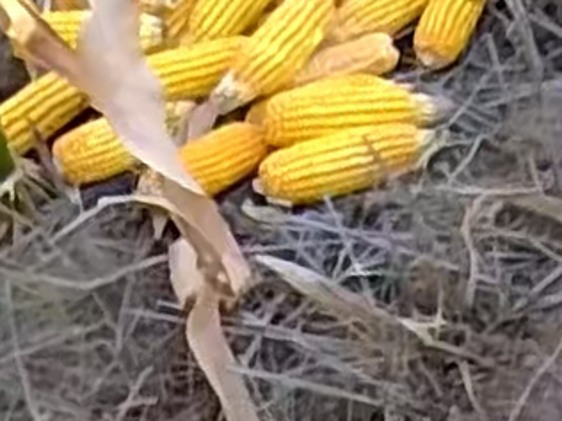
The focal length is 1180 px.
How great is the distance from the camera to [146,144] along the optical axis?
0.77 m

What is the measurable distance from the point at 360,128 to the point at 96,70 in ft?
1.02

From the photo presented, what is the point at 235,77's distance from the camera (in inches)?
41.26

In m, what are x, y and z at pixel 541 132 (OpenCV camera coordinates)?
(0.211, -0.063, 0.980)

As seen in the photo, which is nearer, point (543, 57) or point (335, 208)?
point (335, 208)

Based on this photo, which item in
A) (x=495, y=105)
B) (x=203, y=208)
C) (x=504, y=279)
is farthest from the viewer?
(x=495, y=105)

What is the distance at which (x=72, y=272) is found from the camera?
37.74 inches

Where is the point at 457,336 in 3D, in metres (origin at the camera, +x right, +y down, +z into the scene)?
(0.127, 0.091, 0.853)

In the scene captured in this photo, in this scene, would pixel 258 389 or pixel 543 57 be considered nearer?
pixel 258 389

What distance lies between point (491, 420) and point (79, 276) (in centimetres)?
35.5

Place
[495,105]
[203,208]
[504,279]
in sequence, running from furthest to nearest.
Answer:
[495,105]
[504,279]
[203,208]

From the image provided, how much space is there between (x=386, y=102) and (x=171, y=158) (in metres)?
0.31

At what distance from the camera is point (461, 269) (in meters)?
0.85

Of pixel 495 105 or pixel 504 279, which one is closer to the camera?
pixel 504 279

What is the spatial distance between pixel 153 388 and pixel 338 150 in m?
0.26

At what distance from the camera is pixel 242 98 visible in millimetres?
1051

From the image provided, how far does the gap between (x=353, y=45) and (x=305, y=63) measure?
0.06 metres

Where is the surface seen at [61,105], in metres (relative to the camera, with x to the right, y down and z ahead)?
(-0.199, -0.095, 1.067)

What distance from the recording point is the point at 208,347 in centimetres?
80.1

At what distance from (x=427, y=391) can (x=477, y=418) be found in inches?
1.53

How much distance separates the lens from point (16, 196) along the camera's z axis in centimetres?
98.7

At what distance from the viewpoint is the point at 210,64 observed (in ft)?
3.48

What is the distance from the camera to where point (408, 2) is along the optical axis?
3.721 feet
